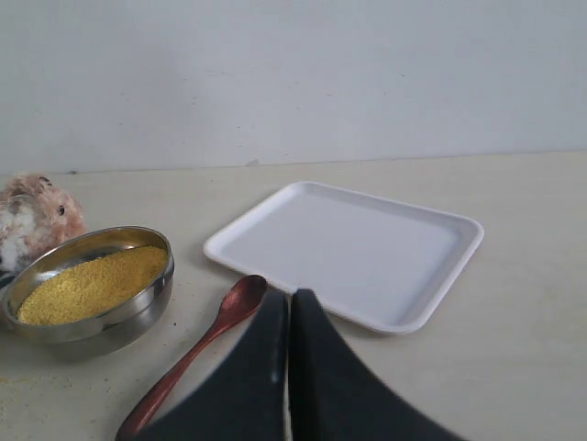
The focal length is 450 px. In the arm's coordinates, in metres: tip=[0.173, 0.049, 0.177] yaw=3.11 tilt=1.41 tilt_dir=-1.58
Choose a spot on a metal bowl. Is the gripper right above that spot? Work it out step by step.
Metal bowl: at (101, 334)
Spot straight below the gripper: below the picture
Error right in the picture ≈ -0.172 m
Error up in the picture ≈ 0.172 m
Picture right, in the arm's axes = (cos(yaw), sin(yaw)) = (cos(3.11), sin(3.11)) = (-1.000, 0.032)
Picture up, in the arm's axes = (-sin(yaw), cos(yaw)) = (-0.032, -1.000)
Move = error right × picture right + error up × picture up = -0.172 × (-1.000, 0.032) + 0.172 × (-0.032, -1.000) = (0.166, -0.178) m
Target = tip + move = (0.173, 0.049) + (0.166, -0.178) = (0.339, -0.129) m
Distance to move = √(0.166² + (-0.178)²) = 0.243 m
Lined up (within 0.02 m)? 0.243 ≥ 0.02, so no
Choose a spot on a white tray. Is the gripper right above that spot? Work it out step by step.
White tray: at (380, 261)
Spot straight below the gripper: below the picture
Error right in the picture ≈ 0.063 m
Error up in the picture ≈ 0.279 m
Picture right, in the arm's axes = (cos(yaw), sin(yaw)) = (cos(3.11), sin(3.11)) = (-1.000, 0.032)
Picture up, in the arm's axes = (-sin(yaw), cos(yaw)) = (-0.032, -1.000)
Move = error right × picture right + error up × picture up = 0.063 × (-1.000, 0.032) + 0.279 × (-0.032, -1.000) = (-0.072, -0.277) m
Target = tip + move = (0.173, 0.049) + (-0.072, -0.277) = (0.101, -0.228) m
Distance to move = √((-0.072)² + (-0.277)²) = 0.286 m
Lined up (within 0.02 m)? 0.286 ≥ 0.02, so no
